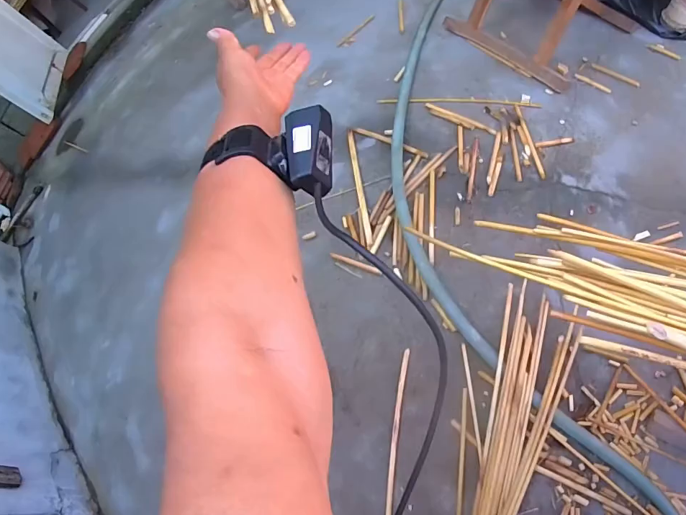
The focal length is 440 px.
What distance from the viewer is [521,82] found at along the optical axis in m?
0.785

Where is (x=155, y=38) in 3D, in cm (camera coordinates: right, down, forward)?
(-85.7, -93.6, 162.5)

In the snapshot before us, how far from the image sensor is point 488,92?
31.95 inches

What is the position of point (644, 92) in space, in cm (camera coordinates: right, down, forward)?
(56.1, -35.2, 68.1)

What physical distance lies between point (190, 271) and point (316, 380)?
0.298 feet

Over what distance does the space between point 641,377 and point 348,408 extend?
480 millimetres

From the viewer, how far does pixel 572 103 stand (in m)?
0.732

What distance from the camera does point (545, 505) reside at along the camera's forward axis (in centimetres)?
53.6

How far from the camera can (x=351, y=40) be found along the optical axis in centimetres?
102.8

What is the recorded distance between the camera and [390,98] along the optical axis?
2.892ft

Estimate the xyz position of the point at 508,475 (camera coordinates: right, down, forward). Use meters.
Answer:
(0.232, 0.319, 0.559)

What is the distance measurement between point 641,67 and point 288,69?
28.24 inches

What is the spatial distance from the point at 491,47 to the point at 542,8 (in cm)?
19.9

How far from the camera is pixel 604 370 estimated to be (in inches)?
21.96

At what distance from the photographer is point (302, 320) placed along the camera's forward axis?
26.0 cm

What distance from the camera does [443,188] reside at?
0.771 meters

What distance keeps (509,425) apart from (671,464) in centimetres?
26.9

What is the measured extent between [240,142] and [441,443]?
536mm
